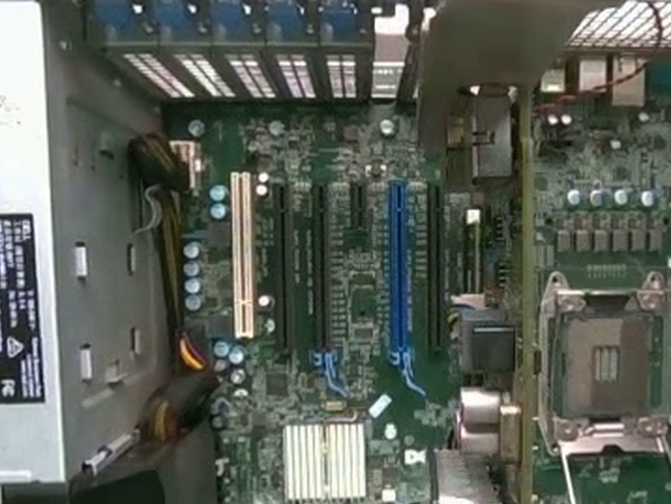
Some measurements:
Q1. How far from the camera would you say the motherboard at (334, 345) is?
A1. 0.401m

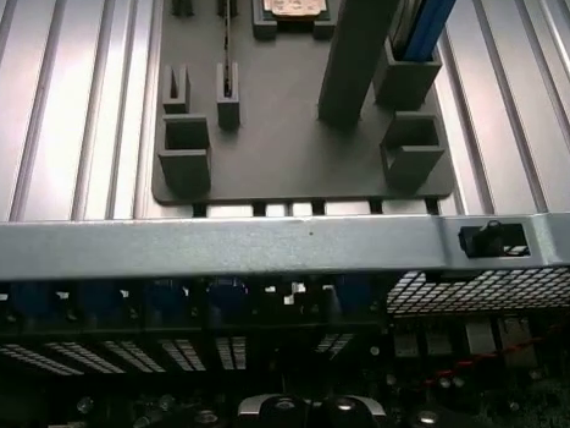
Q2. How far from the camera would you say pixel (12, 6) is?
A2. 0.388m

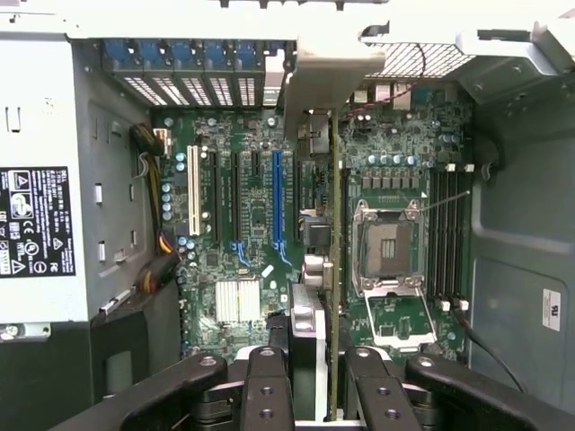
Q3. How far from the camera would you say pixel (84, 157) is?
A3. 0.211m

